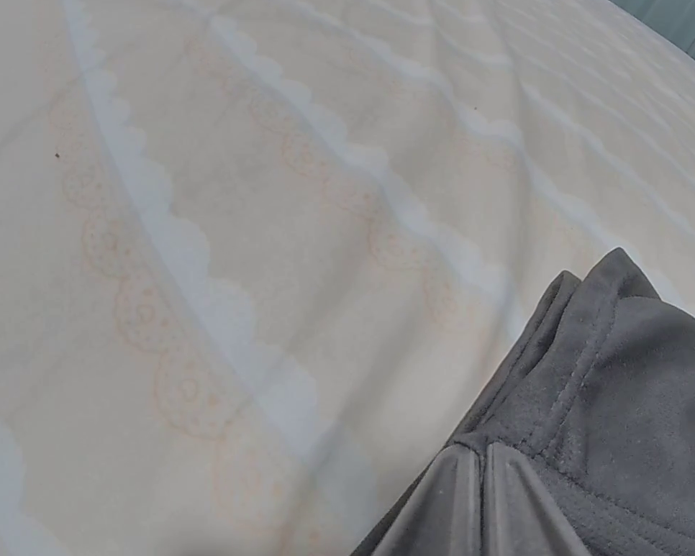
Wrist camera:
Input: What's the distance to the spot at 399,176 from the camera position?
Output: 15 cm
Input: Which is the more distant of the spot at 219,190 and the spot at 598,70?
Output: The spot at 598,70
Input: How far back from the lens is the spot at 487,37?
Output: 26 cm
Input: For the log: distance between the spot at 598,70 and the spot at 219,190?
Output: 38 cm
